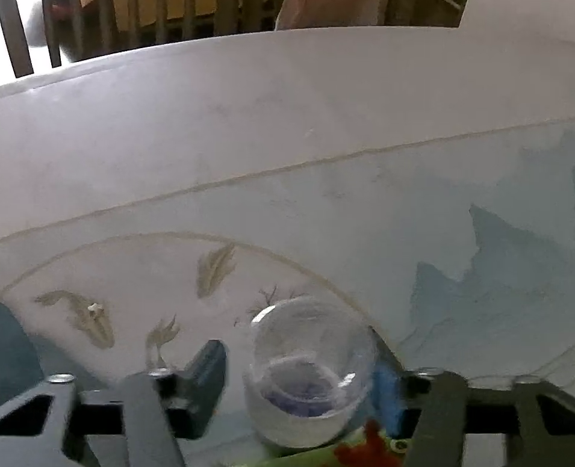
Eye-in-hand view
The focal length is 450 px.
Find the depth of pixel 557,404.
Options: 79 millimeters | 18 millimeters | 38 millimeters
79 millimeters
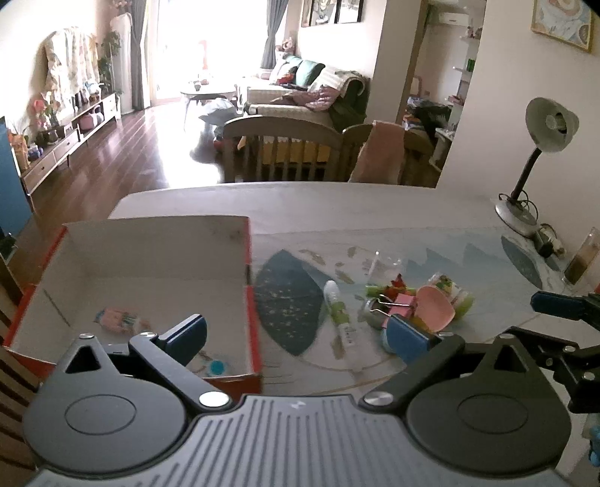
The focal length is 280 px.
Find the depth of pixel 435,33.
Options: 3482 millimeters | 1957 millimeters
3482 millimeters
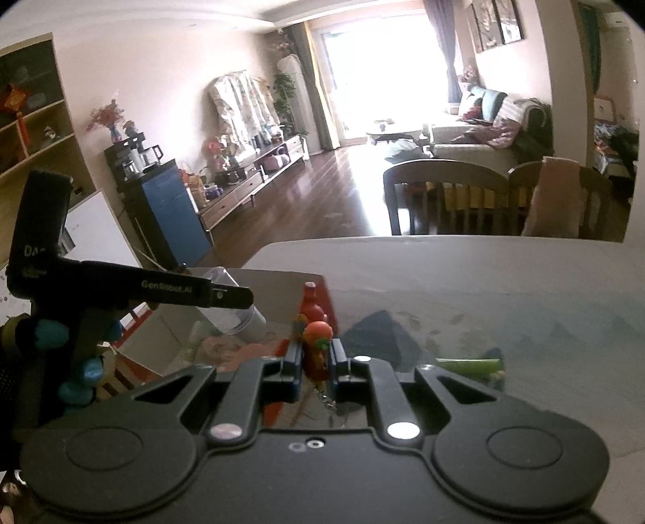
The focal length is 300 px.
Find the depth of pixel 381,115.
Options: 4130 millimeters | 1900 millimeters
4130 millimeters
